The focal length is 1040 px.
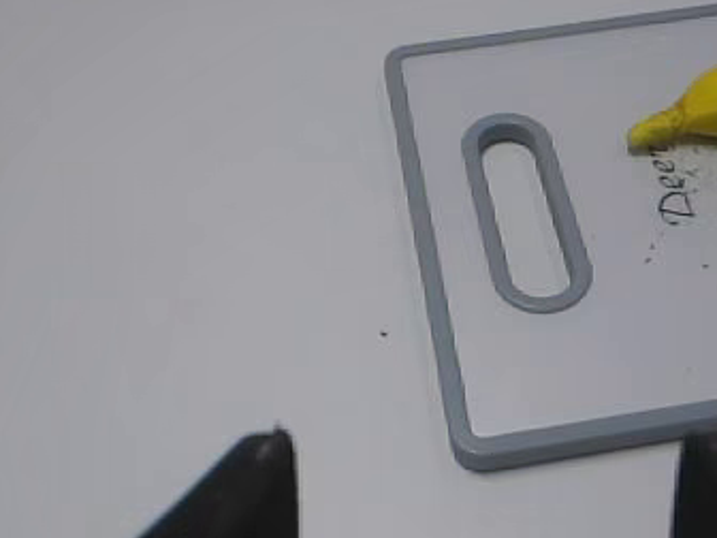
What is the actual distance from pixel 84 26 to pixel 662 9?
0.982 feet

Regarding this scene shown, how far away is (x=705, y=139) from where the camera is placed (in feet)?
1.482

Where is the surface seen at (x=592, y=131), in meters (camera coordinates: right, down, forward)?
(0.106, -0.062, 0.464)

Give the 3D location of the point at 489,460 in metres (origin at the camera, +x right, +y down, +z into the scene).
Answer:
(0.046, 0.068, 0.370)

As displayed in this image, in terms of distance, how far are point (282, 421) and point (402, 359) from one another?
5.1cm

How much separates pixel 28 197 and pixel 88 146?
37mm

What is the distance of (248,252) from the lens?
0.451 m

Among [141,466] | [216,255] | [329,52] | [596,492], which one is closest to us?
[596,492]

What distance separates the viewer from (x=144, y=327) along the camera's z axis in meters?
0.433

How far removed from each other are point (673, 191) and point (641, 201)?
0.049 feet

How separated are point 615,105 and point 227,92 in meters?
0.188

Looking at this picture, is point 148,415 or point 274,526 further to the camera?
point 148,415

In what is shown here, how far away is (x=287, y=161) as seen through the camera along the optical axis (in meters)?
0.483

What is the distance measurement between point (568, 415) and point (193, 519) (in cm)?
29.4

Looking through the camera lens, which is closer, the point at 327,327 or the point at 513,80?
the point at 327,327

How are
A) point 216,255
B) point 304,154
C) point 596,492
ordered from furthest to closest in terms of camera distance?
point 304,154 > point 216,255 > point 596,492

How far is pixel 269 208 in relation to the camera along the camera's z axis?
0.466 meters

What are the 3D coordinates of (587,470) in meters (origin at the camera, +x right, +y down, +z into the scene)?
(0.082, 0.072, 0.369)

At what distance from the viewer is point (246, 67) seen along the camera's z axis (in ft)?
1.730

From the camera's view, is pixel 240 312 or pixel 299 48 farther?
pixel 299 48

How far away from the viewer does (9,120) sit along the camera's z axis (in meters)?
0.523

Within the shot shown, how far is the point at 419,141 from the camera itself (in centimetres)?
47.4

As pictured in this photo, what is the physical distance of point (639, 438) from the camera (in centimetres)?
36.9
